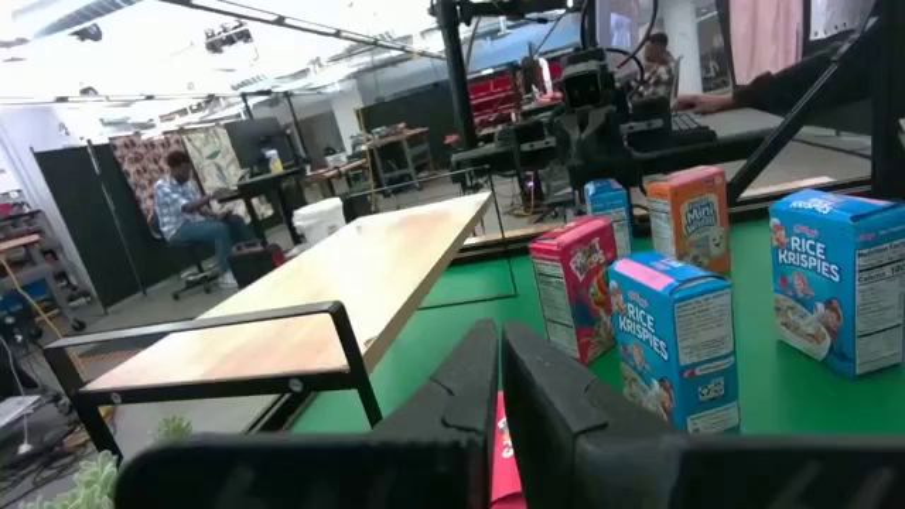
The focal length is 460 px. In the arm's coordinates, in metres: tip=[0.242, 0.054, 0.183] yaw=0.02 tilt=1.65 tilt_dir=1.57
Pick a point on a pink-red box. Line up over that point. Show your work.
Pink-red box: pixel (573, 252)
Going straight down, the gripper lands: below the picture
Gap right in the picture ≈ 0.077 m
Gap up in the picture ≈ 0.291 m
Picture right, in the arm's axes = (cos(yaw), sin(yaw)) = (cos(0.02), sin(0.02)) = (1.000, 0.020)
Picture up, in the arm's axes = (-sin(yaw), cos(yaw)) = (-0.020, 1.000)
Move = gap right × picture right + gap up × picture up = 0.077 × (1.000, 0.020) + 0.291 × (-0.020, 1.000) = (0.071, 0.293) m
Target = tip + move = (0.242, 0.054) + (0.071, 0.293) = (0.313, 0.347) m
Distance to move = √(0.071² + 0.293²) = 0.301 m
Lined up before the move (within 0.02 m)? 0.301 ≥ 0.02, so no
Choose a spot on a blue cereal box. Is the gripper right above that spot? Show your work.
Blue cereal box: pixel (670, 297)
Going straight down, the gripper lands: below the picture
Gap right in the picture ≈ 0.102 m
Gap up in the picture ≈ 0.155 m
Picture right, in the arm's axes = (cos(yaw), sin(yaw)) = (cos(0.02), sin(0.02)) = (1.000, 0.020)
Picture up, in the arm's axes = (-sin(yaw), cos(yaw)) = (-0.020, 1.000)
Move = gap right × picture right + gap up × picture up = 0.102 × (1.000, 0.020) + 0.155 × (-0.020, 1.000) = (0.099, 0.157) m
Target = tip + move = (0.242, 0.054) + (0.099, 0.157) = (0.341, 0.211) m
Distance to move = √(0.099² + 0.157²) = 0.186 m
Lined up (within 0.02 m)? 0.186 ≥ 0.02, so no
